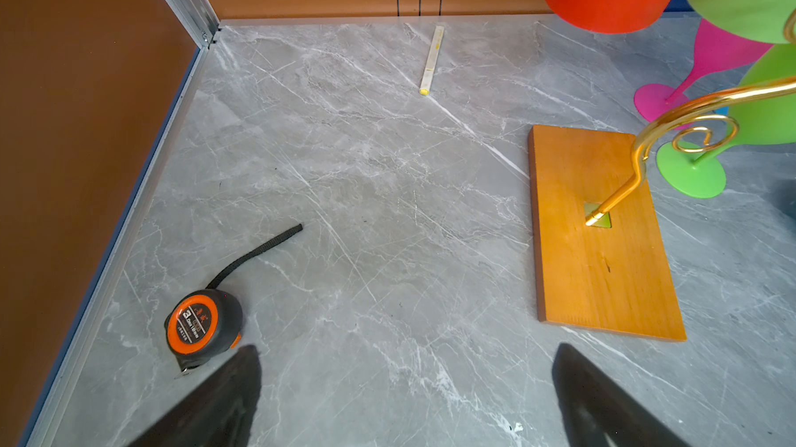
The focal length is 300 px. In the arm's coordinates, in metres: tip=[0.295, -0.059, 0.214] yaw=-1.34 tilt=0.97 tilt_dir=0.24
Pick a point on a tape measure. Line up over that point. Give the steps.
Tape measure: at (204, 319)
Spot straight below the gripper: (406, 368)
Gap right in the picture ≈ -0.176 m
Gap up in the picture ≈ 0.035 m
Picture right, in the arm's axes = (cos(yaw), sin(yaw)) = (cos(-1.34), sin(-1.34)) = (0.229, -0.973)
Picture up, in the arm's axes = (-sin(yaw), cos(yaw)) = (0.973, 0.229)
Move = gap right × picture right + gap up × picture up = -0.176 × (0.229, -0.973) + 0.035 × (0.973, 0.229) = (-0.006, 0.179) m
Goal = tip + move = (0.295, -0.059) + (-0.006, 0.179) = (0.289, 0.120) m
Length of the move = √((-0.006)² + 0.179²) = 0.179 m
Already lined up (within 0.02 m)? 0.179 ≥ 0.02, so no
